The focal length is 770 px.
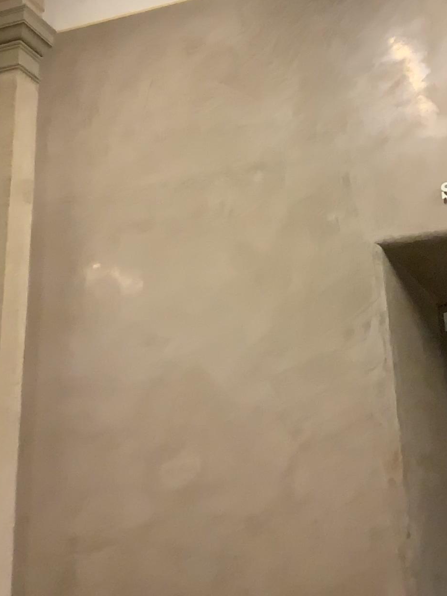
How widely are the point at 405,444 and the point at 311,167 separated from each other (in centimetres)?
130

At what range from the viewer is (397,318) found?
333 centimetres

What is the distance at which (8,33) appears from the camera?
410 centimetres

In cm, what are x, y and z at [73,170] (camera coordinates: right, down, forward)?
(-78, -66, 401)

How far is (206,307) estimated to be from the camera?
3578 millimetres

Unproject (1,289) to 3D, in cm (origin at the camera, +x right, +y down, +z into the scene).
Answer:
(-109, -5, 387)

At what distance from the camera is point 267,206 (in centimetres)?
356

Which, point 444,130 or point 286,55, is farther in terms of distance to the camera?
point 286,55

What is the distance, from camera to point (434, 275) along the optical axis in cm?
351

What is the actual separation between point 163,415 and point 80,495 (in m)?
0.52

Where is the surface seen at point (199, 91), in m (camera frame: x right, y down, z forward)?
(-0.12, -1.05, 3.84)

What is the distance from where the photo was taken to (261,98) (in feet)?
12.1

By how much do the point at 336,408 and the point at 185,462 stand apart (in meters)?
0.72

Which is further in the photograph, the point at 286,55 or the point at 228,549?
the point at 286,55

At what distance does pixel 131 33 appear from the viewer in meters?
4.10

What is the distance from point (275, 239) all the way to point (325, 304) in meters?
0.39

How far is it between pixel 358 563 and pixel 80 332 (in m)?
1.66

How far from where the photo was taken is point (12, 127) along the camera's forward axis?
4.02m

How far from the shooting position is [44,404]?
12.4ft

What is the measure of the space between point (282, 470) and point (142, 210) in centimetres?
143
